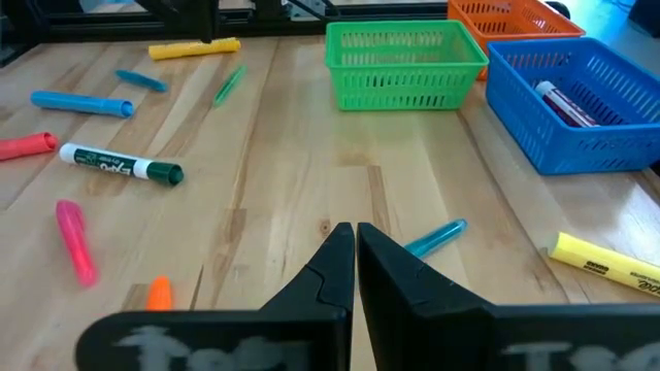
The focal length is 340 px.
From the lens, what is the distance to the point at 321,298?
0.060m

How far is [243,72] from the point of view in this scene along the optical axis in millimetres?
426

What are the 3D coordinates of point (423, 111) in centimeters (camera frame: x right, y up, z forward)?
(10.0, 7.4, 35.3)

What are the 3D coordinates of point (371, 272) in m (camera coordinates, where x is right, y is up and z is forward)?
(0.011, -0.023, 0.084)

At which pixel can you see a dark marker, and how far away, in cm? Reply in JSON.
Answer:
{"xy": [569, 104], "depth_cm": 32.1}

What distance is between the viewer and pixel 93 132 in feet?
1.122

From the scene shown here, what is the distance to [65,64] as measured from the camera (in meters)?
0.458

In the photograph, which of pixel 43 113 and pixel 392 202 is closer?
pixel 392 202

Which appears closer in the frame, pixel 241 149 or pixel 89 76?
pixel 241 149

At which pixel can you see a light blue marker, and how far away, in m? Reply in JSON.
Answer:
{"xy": [434, 238], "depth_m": 0.229}

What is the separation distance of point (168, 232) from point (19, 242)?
10.8 centimetres

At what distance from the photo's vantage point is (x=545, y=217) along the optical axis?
248 mm

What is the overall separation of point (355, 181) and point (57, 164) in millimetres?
274

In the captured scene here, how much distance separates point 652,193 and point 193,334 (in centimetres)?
35.2

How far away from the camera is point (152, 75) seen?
0.427 metres

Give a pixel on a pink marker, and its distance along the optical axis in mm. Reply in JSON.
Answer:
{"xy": [75, 239], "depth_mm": 234}

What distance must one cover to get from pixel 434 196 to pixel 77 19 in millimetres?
607

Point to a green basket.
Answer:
[405, 64]

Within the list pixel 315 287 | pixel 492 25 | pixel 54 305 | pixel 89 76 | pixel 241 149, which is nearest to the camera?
pixel 315 287

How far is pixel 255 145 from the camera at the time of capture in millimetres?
319

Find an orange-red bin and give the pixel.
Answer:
(514, 14)

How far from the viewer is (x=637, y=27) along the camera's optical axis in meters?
2.532

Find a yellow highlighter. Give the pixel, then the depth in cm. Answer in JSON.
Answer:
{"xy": [605, 259], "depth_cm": 20.4}
